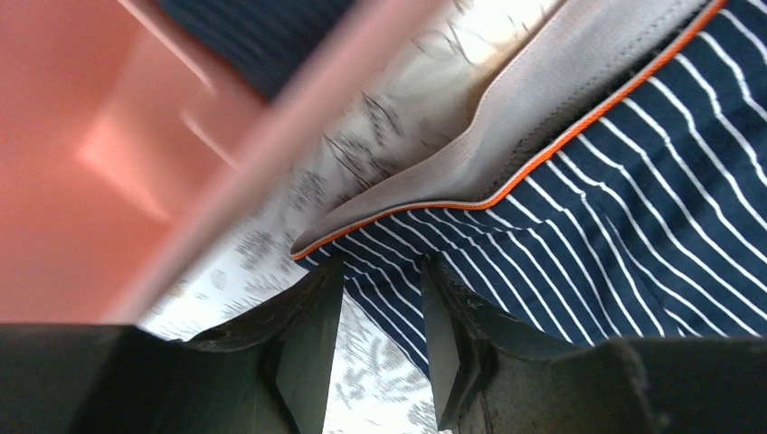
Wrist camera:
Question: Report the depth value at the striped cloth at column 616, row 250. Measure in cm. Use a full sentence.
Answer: The camera is separated from the striped cloth at column 616, row 250 by 13.3 centimeters.

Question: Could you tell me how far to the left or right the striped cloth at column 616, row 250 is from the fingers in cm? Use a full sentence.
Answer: Seen from the wrist camera, the striped cloth at column 616, row 250 is offset from the fingertips by 8.2 centimeters to the right.

